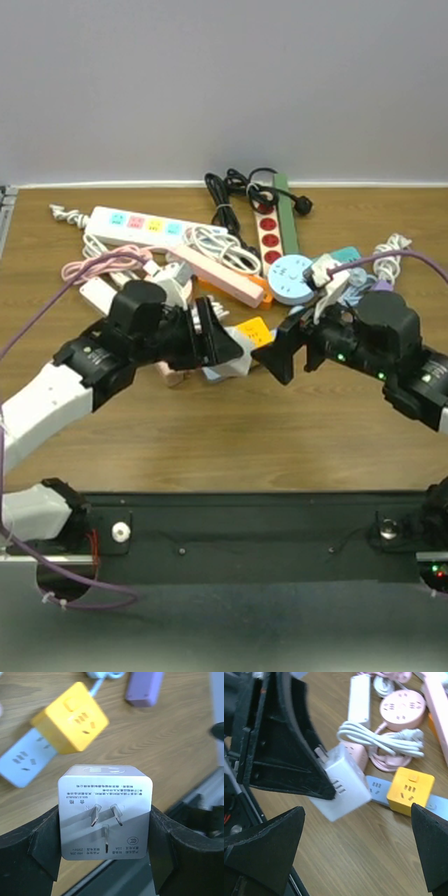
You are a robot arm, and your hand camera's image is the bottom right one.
(1) Say which of the long pink strip @ (446, 723) and the yellow cube socket @ (410, 789) is closer to the gripper's fingertips.
Solution: The yellow cube socket.
(2) Robot, is the pale blue power strip @ (376, 788) under 6 inches from your finger tips? True or false?
Solution: False.
(3) Left or right of the gripper: the round pink socket @ (403, 707)?
Solution: Right.
(4) How far must you still advance to be level with the round pink socket @ (403, 707)?
Solution: Roughly 12.4 inches.
